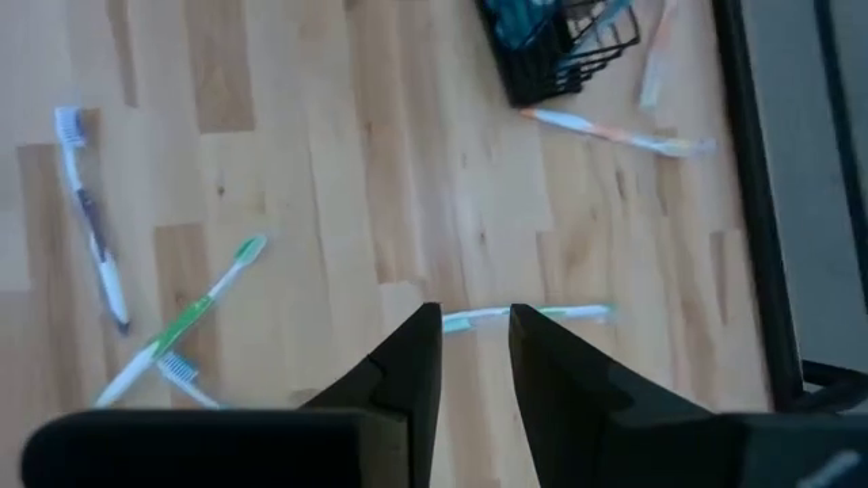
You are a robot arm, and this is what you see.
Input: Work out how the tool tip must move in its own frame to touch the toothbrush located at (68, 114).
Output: 0.294 metres left; 0.032 metres up; 0.255 metres forward
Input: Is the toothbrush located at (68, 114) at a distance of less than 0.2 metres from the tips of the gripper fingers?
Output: No
